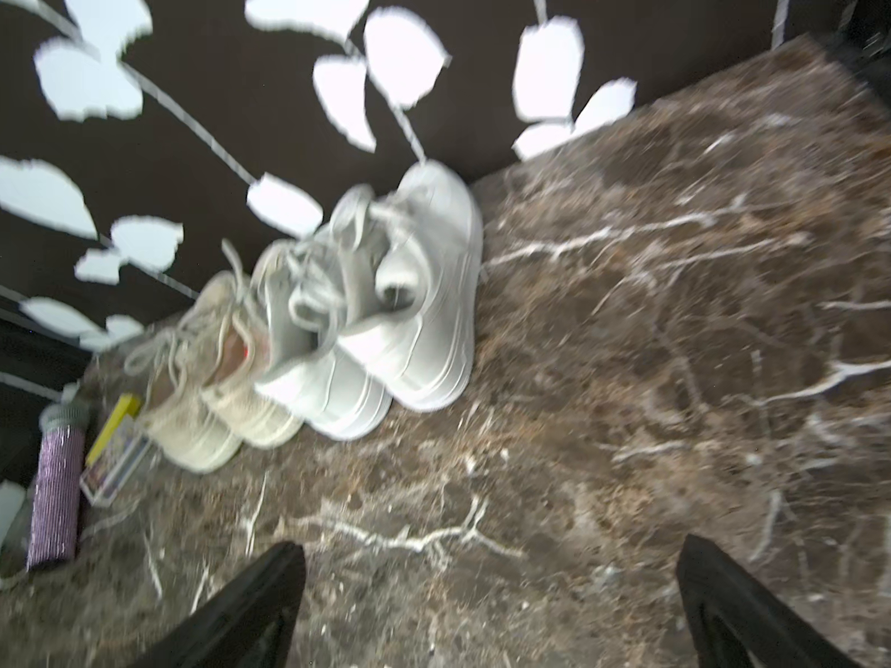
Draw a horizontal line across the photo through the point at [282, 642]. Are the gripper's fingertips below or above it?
above
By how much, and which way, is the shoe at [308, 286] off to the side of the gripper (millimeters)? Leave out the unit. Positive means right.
-160
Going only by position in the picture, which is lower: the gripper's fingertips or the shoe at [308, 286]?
the gripper's fingertips
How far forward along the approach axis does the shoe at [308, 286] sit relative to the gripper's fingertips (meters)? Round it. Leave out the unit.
0.25
